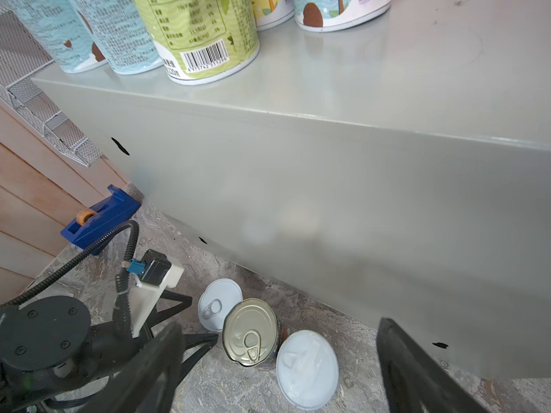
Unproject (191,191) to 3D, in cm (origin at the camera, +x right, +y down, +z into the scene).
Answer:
(-9.6, -1.7, 26.4)

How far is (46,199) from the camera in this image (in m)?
0.579

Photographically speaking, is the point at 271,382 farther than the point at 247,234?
Yes

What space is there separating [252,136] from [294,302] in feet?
1.081

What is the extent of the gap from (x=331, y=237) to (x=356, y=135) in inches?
4.20

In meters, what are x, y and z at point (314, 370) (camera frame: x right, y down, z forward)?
(0.046, 0.181, 0.276)

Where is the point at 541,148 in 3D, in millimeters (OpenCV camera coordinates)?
(96, -20, 83)

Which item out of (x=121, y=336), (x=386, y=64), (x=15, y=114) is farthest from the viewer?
(x=15, y=114)

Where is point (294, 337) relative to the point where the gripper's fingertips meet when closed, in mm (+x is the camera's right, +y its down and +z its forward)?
(25, 108, 204)

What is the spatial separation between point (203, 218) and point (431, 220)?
0.271 meters

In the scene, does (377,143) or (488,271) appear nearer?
(377,143)

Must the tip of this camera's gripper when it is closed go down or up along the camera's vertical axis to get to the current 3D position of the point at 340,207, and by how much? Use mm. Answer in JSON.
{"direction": "up", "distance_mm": 48}

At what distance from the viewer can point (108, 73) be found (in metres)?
0.202

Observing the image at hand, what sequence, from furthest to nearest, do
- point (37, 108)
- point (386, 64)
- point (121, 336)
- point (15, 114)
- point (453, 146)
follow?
point (15, 114), point (37, 108), point (121, 336), point (386, 64), point (453, 146)

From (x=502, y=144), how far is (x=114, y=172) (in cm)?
83.9

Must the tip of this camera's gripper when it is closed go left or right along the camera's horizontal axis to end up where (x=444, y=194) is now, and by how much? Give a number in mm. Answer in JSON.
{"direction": "right", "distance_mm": 86}

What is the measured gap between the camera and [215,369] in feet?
1.228

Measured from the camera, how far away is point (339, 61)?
140 millimetres

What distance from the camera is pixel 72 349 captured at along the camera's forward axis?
0.662 feet

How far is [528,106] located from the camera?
93 millimetres

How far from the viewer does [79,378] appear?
0.240m

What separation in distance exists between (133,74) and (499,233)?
0.887ft

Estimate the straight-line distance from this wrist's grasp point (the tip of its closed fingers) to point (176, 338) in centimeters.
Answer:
3.7

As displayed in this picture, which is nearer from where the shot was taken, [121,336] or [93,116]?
[93,116]

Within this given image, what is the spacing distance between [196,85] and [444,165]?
15.5cm

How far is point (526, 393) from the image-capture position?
0.297 m

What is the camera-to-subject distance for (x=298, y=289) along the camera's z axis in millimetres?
393
